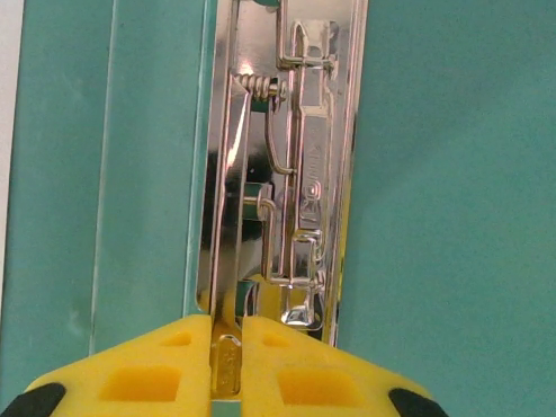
Query: Loading items starting from the right side of the image, is the folder at (x=462, y=160) loaded after or before the metal fastener at (x=298, y=160)?
Result: before
Query: Someone directly in front of the camera, looking back at it, wants to face the folder at (x=462, y=160). Should they turn left or right?
Result: left
